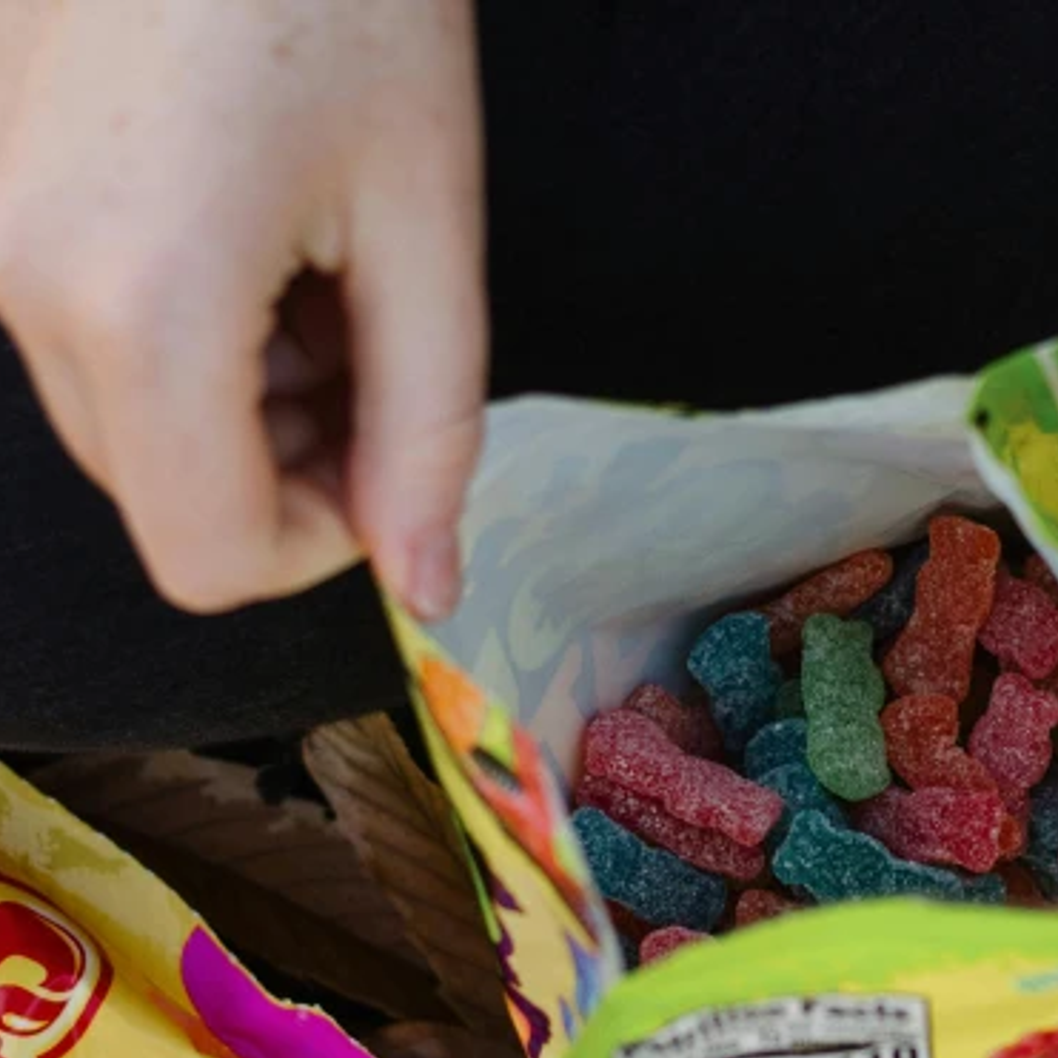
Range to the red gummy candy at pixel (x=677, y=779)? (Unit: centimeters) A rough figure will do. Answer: 32 cm
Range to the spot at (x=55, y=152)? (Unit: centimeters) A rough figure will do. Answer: 25 cm
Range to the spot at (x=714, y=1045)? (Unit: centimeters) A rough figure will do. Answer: 26 cm
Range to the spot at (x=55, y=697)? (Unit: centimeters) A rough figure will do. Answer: 34 cm
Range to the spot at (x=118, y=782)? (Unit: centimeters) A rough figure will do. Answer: 41 cm
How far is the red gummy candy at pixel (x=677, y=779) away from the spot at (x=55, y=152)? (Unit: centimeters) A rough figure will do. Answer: 11 cm
